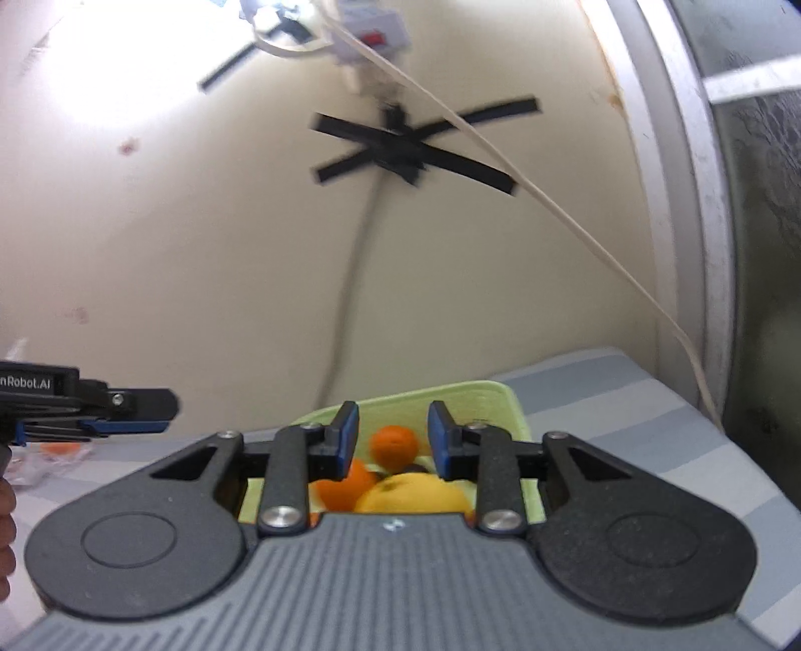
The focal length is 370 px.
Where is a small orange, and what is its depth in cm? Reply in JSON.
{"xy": [394, 442], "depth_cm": 26.5}
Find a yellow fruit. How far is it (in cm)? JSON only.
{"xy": [415, 494], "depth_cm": 16.5}
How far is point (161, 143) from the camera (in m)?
0.354
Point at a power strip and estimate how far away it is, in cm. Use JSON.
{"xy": [372, 24], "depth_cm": 24.7}
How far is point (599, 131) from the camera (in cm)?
31.5
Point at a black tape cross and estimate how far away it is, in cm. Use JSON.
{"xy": [415, 149], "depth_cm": 33.6}
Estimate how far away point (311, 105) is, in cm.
33.4
